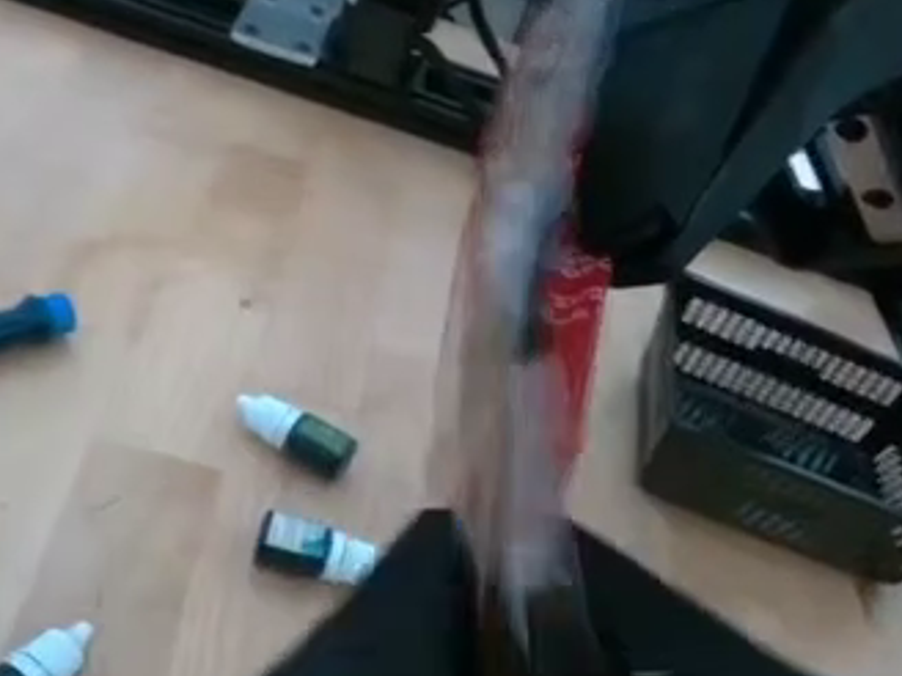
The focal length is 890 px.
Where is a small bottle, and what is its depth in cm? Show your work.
Location: (320, 446)
Edges: (236, 405), (347, 460)
Size in the image = sqrt((347 - 236)^2 + (460 - 405)^2) = 124 px
Actual size: about 4.9 cm
Distance from the camera = focal length * actual size / size in the image = 890 * 4.9 / 124 = 35.2 cm
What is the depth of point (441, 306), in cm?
43.3
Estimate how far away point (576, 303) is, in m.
0.110
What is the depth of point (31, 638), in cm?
26.7
